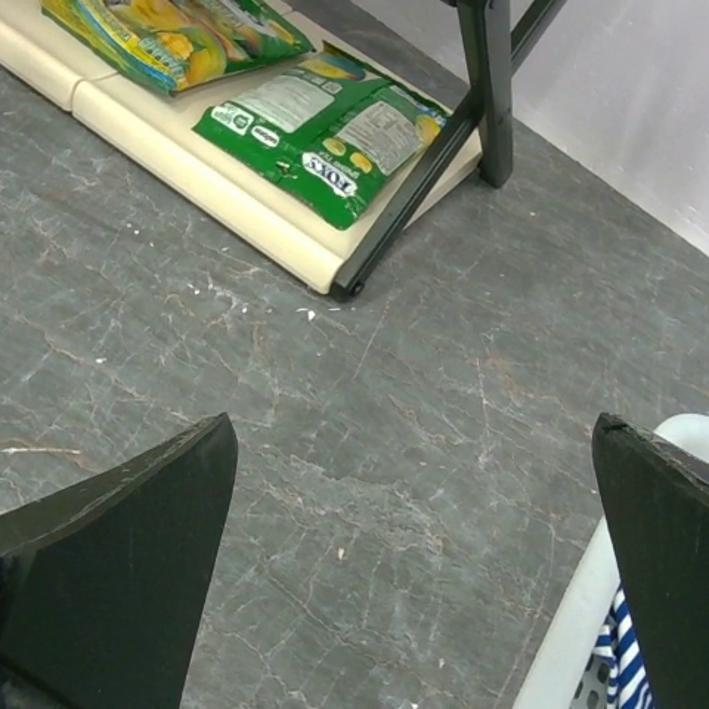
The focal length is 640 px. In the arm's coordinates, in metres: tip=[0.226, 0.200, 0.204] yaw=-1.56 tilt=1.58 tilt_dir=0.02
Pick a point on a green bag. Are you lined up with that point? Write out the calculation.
Green bag: at (328, 126)
Spot straight below the gripper: (283, 651)
Offset right in the image ≈ -0.024 m, ignoring height (the point only appears right of the landing spot because of the viewpoint)
Offset up in the image ≈ 0.341 m
Image right, in the arm's axes = (cos(yaw), sin(yaw)) = (cos(-1.56), sin(-1.56)) = (0.011, -1.000)
Image up, in the arm's axes = (-sin(yaw), cos(yaw)) = (1.000, 0.011)
Move = offset right · image right + offset up · image up = -0.024 · (0.011, -1.000) + 0.341 · (1.000, 0.011) = (0.341, 0.028) m
Target = tip + move = (0.226, 0.200) + (0.341, 0.028) = (0.567, 0.228) m
Distance to move = √(0.341² + 0.028²) = 0.342 m
Lined up (within 0.02 m)? 0.342 ≥ 0.02, so no
